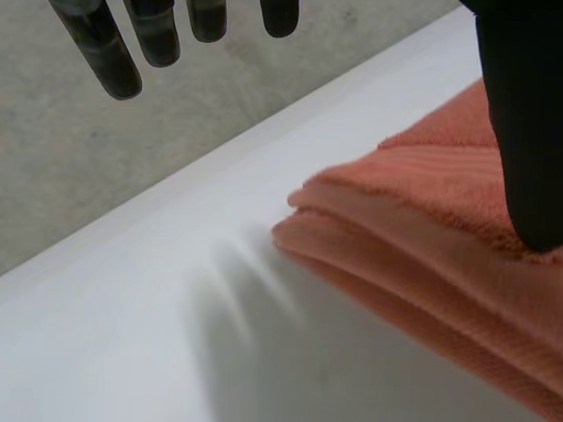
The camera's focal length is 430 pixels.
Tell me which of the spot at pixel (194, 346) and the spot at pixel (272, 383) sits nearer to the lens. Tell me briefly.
The spot at pixel (272, 383), by the look of it.
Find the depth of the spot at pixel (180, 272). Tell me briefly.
Approximately 29.9 centimetres.
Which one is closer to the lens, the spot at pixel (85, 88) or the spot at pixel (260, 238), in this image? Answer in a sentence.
It looks like the spot at pixel (260, 238) is nearer.
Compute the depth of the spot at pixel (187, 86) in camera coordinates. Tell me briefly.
Close to 61.1 centimetres.
